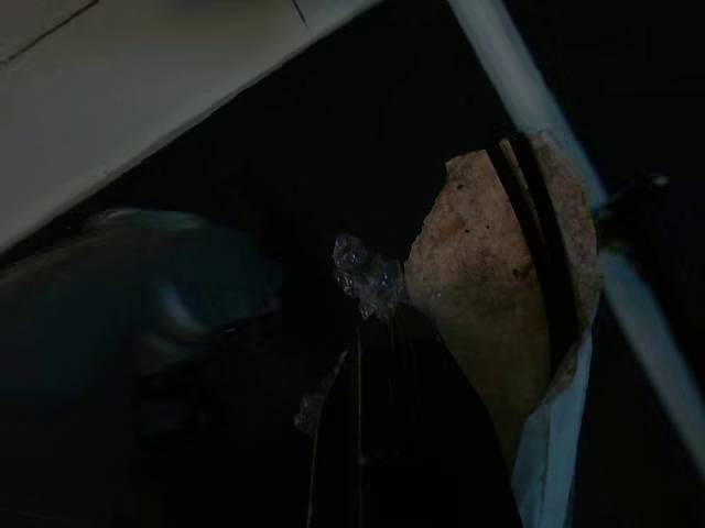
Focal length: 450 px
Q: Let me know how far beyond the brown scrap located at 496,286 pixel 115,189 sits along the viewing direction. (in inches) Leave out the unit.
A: 22.6
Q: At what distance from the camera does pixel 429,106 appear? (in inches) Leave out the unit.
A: 25.8
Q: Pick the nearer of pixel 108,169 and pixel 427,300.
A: pixel 427,300
